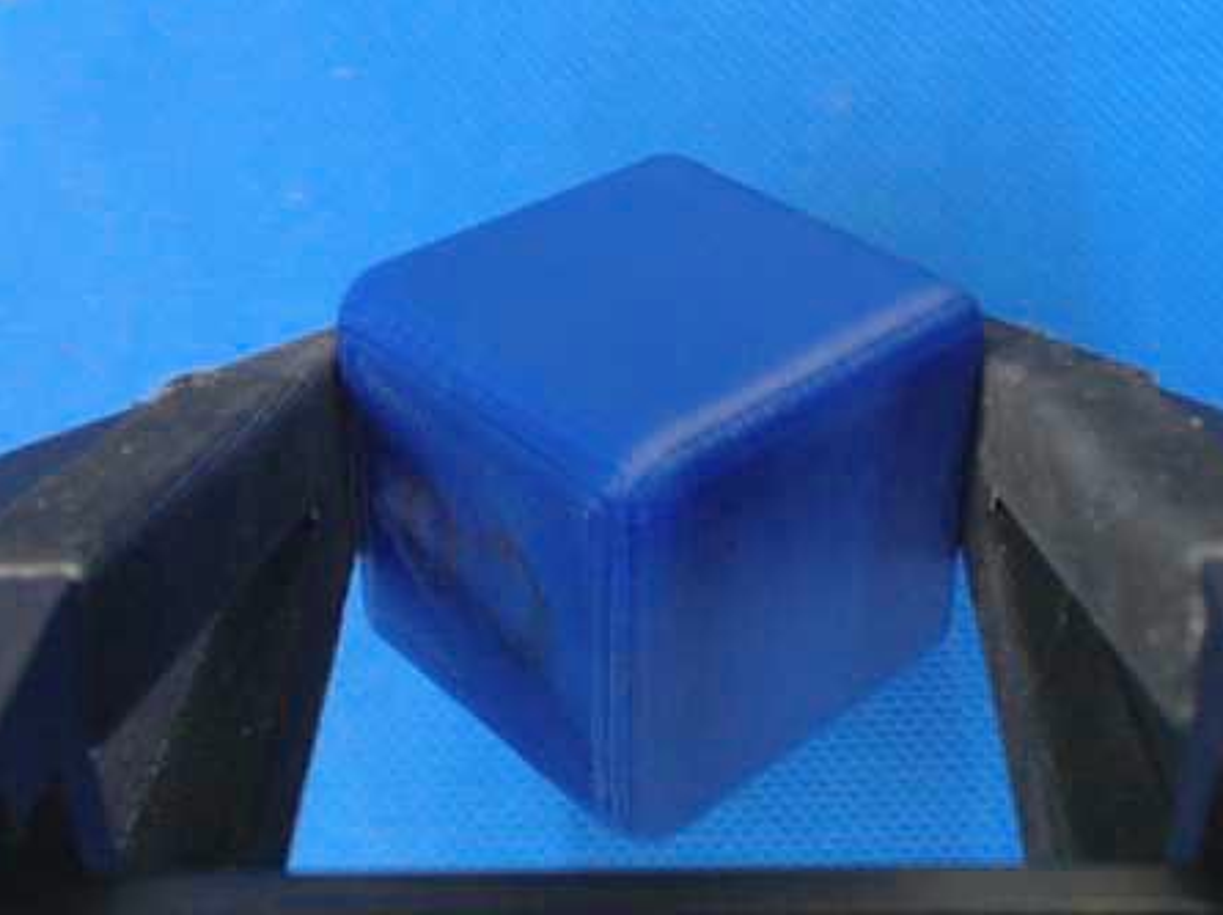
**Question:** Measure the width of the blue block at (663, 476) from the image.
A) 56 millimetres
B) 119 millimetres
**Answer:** A

